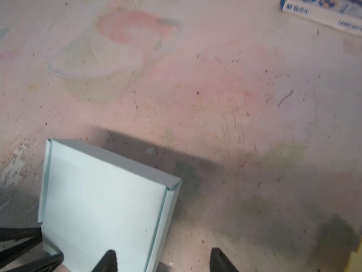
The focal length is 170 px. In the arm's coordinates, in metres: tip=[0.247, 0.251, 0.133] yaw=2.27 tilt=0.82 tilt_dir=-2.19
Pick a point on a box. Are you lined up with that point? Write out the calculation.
Box: pixel (102, 201)
Spot straight below the gripper: (185, 238)
Offset right in the picture ≈ -0.078 m
Offset up in the picture ≈ 0.037 m
Picture right, in the arm's axes = (cos(yaw), sin(yaw)) = (cos(2.27), sin(2.27)) = (-0.644, 0.765)
Picture up, in the arm's axes = (-sin(yaw), cos(yaw)) = (-0.765, -0.644)
Move = offset right × picture right + offset up × picture up = -0.078 × (-0.644, 0.765) + 0.037 × (-0.765, -0.644) = (0.022, -0.083) m
Target = tip + move = (0.247, 0.251) + (0.022, -0.083) = (0.269, 0.168) m
Length of the move = √(0.022² + (-0.083)²) = 0.086 m
Lined up (within 0.02 m)? 0.086 ≥ 0.02, so no
